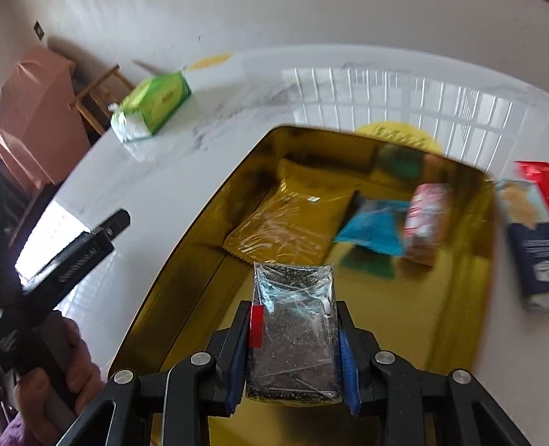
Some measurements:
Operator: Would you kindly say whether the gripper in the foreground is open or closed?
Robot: Closed around an item
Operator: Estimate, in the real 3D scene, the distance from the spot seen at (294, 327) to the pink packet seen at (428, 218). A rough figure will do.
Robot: Roughly 11 centimetres
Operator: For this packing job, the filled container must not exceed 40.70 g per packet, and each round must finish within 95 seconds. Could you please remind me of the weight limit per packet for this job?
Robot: 40.70 g per packet
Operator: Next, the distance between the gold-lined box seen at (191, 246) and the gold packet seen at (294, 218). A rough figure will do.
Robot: Roughly 7 centimetres
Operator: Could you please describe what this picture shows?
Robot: A black gripper holds a dark item in clear wrapping above a gold-coloured container with a few packets in it, on a pale marbled table with other packages and a second hand-held gripper nearby.
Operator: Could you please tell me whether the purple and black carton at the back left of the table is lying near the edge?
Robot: The carton near the table's edge at the back left is actually green and white, not purple and black.
